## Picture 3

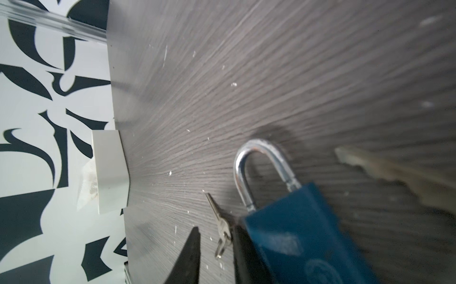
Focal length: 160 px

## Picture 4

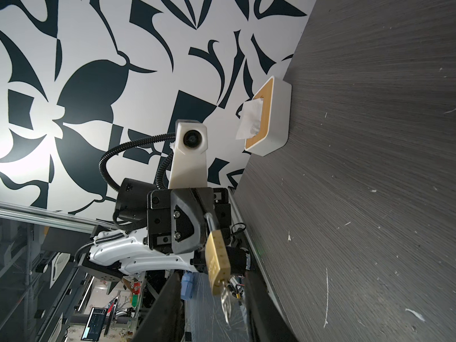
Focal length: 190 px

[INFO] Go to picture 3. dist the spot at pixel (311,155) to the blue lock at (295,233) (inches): 1.1
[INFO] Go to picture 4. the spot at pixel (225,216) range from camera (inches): 9.4
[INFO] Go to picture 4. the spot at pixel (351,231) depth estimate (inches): 11.7
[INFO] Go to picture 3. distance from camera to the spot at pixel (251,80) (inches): 3.3
